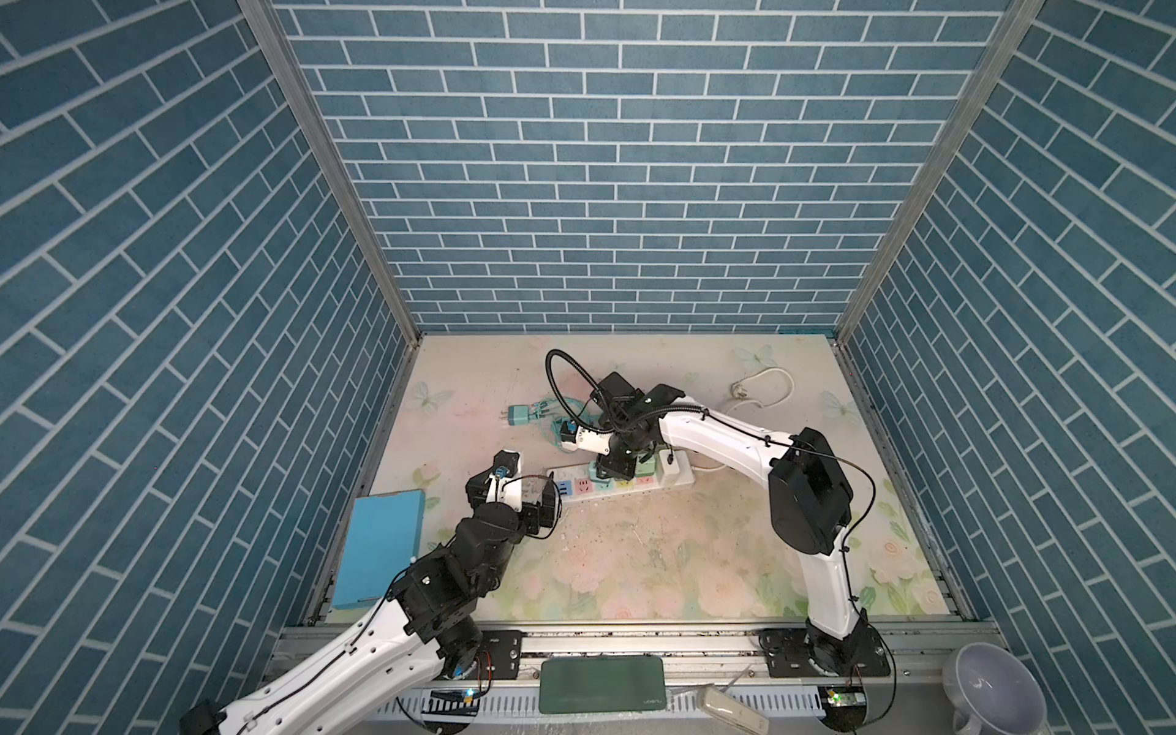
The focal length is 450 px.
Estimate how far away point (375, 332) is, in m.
1.093
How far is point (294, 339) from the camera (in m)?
0.805
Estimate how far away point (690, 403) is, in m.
0.651
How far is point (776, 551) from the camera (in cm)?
87.0
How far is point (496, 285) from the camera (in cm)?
115.9
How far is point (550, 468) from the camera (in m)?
0.965
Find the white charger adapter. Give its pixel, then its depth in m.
(672, 472), 0.884 m
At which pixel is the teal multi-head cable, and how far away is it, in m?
(562, 407), 0.781 m
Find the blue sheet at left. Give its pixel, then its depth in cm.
(382, 539), 85.0 cm
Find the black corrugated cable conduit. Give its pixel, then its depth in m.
(554, 351), 0.746 m
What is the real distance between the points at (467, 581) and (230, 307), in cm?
53.5
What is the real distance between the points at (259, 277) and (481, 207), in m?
0.439
